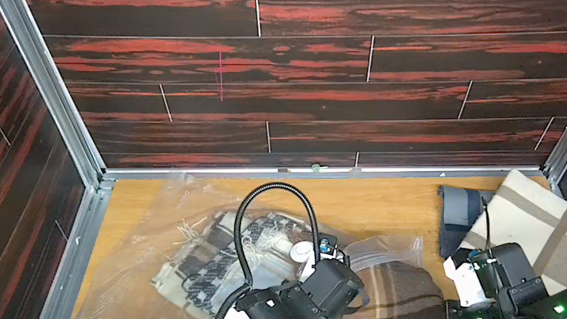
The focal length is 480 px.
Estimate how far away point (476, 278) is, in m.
0.64
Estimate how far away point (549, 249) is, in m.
1.00
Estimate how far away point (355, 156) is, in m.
1.23
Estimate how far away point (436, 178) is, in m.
1.23
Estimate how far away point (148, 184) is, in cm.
121.6
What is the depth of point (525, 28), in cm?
94.6
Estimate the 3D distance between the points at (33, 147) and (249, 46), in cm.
49.6
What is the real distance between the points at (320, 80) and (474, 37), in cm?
31.9
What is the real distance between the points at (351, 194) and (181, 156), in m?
0.44
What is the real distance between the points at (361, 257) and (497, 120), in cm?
55.9
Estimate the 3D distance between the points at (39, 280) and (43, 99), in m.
0.39
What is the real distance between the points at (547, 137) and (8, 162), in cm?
119.9
